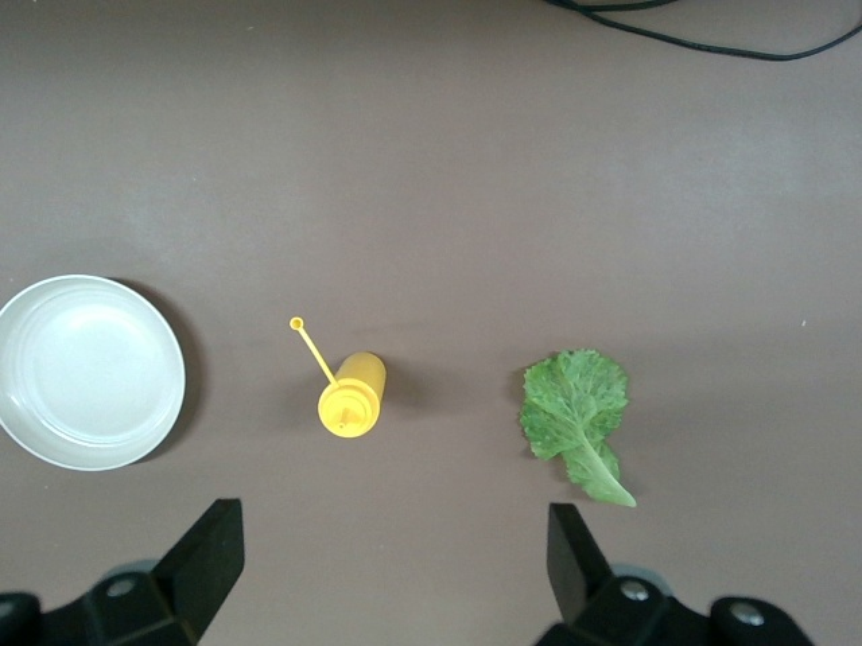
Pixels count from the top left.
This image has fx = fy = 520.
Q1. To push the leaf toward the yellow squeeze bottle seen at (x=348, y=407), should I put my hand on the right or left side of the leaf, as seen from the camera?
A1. Right

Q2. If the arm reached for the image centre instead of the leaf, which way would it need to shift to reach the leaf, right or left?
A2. Right

